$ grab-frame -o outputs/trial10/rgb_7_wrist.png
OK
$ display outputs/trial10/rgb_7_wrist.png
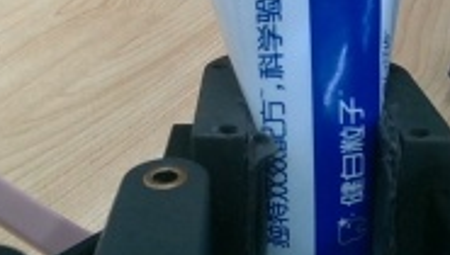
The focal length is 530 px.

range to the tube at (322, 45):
0.082 m
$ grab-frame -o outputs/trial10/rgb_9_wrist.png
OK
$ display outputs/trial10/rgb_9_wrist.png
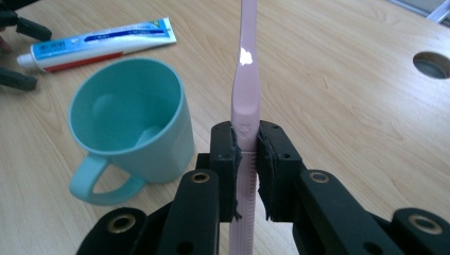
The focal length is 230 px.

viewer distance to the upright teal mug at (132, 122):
0.245 m
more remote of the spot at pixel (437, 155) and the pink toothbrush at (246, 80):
the spot at pixel (437, 155)
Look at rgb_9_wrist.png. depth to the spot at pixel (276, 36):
0.344 m
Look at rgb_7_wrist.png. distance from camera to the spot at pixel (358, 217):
0.090 m
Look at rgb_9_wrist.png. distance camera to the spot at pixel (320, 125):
0.268 m
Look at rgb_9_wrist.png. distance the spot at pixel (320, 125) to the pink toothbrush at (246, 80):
0.204 m
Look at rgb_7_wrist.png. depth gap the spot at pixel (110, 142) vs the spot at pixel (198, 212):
0.180 m
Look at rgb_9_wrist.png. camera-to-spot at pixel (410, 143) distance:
0.252 m
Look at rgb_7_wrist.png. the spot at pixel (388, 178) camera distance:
0.084 m
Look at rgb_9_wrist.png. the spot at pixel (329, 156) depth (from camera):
0.248 m
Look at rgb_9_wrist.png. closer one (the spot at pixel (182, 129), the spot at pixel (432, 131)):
the spot at pixel (182, 129)
